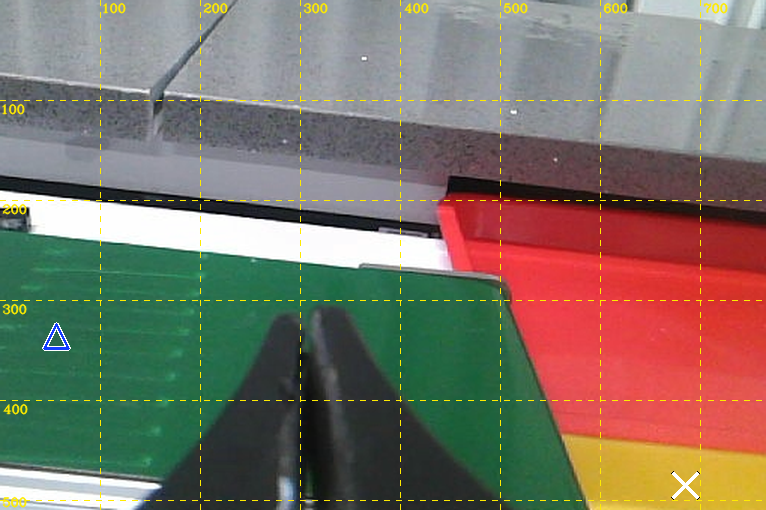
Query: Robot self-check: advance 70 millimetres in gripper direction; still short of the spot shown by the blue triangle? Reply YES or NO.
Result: YES
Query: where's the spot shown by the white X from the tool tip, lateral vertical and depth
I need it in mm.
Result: right: 170 millimetres / down: 184 millimetres / forward: 171 millimetres
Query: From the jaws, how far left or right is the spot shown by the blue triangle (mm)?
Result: left: 107 millimetres
